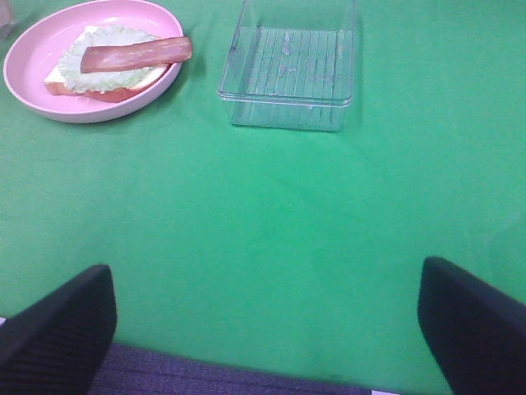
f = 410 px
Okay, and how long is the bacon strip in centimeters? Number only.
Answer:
11.7
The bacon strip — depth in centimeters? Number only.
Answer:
44.3
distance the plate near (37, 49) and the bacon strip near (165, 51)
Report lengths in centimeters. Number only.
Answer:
18.0
